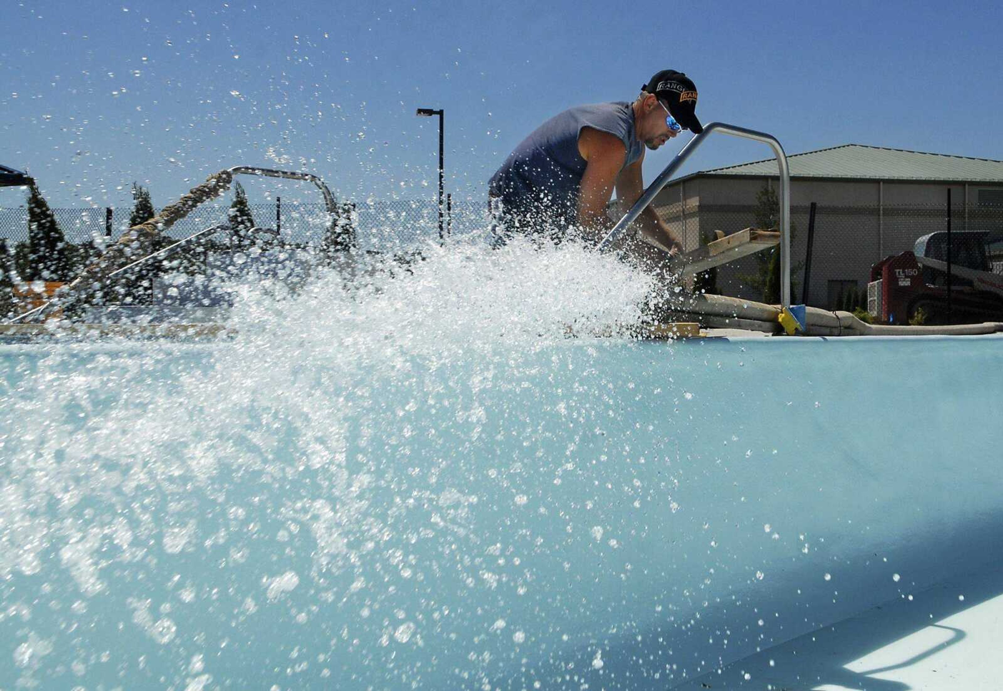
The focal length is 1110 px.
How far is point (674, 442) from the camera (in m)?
3.21
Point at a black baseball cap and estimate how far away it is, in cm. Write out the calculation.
Pixel: (676, 96)
Endpoints: (658, 72), (701, 131)
Span in the image = sqrt((701 - 658)**2 + (131 - 72)**2) = 73 px
Physical span ~ 27.4 cm
Depth = focal length * physical span / span in the image = 1110 * 27.4 / 73 = 416.6 cm
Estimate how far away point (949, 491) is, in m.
4.19
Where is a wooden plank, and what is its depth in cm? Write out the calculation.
Pixel: (725, 250)
Endpoints: (672, 268), (778, 233)
Span in the image = sqrt((778 - 672)**2 + (268 - 233)**2) = 112 px
Physical span ~ 39.8 cm
Depth = focal length * physical span / span in the image = 1110 * 39.8 / 112 = 394.4 cm
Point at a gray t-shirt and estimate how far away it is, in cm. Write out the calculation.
Pixel: (559, 160)
Endpoints: (502, 202), (631, 107)
Span in the image = sqrt((631 - 502)**2 + (202 - 107)**2) = 160 px
Physical span ~ 60.7 cm
Depth = focal length * physical span / span in the image = 1110 * 60.7 / 160 = 421.1 cm
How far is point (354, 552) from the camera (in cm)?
259.0
